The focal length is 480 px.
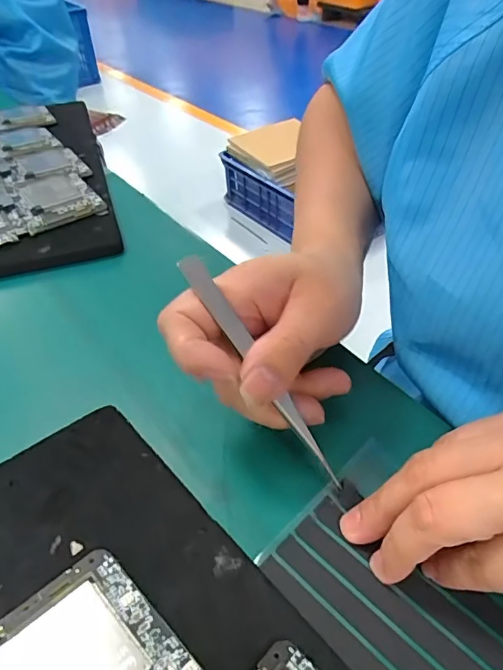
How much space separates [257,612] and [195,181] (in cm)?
203.3

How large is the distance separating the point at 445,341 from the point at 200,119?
216.9cm

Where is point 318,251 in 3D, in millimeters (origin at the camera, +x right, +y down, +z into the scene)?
(35, -43, 251)

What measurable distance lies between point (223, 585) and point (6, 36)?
105.0cm

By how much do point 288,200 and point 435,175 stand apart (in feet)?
4.557

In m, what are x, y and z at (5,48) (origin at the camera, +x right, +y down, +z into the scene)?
(-0.458, -0.534, 0.898)

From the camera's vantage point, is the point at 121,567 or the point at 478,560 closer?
the point at 478,560

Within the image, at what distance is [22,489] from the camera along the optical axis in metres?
0.217

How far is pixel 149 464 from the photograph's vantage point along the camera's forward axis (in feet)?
0.747

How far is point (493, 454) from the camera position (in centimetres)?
16.7

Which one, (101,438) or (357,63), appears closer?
(101,438)

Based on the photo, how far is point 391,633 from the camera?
187 mm

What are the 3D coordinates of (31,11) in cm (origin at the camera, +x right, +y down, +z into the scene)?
(-40.5, -59.5, 88.6)

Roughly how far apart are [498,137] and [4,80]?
3.249 ft

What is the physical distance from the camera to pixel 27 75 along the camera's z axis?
3.063 ft

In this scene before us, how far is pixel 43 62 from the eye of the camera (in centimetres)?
93.7

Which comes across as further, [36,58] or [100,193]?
[36,58]

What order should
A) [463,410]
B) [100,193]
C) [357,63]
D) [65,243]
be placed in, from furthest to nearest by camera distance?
[100,193]
[65,243]
[357,63]
[463,410]

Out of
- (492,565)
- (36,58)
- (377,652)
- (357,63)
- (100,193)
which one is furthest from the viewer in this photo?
(36,58)

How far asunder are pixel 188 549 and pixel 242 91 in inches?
101.25

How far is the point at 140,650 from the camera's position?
0.549 feet

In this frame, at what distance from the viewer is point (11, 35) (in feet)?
2.914

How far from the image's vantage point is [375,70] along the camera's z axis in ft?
0.949
